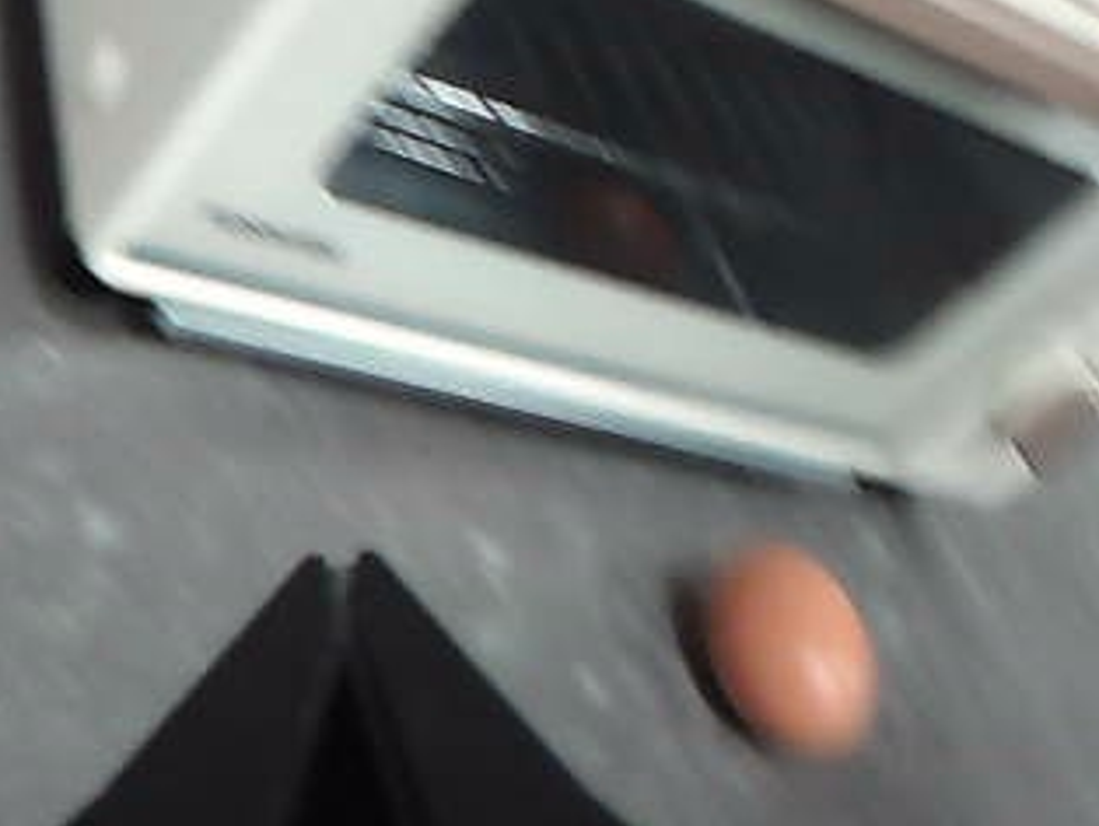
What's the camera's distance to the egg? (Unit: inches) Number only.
17.4

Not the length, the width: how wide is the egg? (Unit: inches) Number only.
1.8

